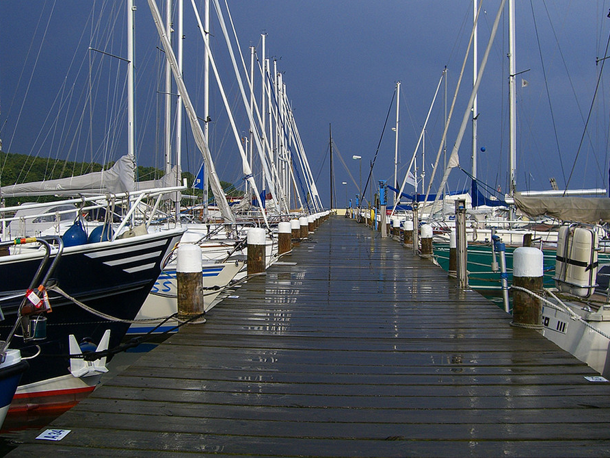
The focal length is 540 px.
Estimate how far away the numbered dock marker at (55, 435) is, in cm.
359.8
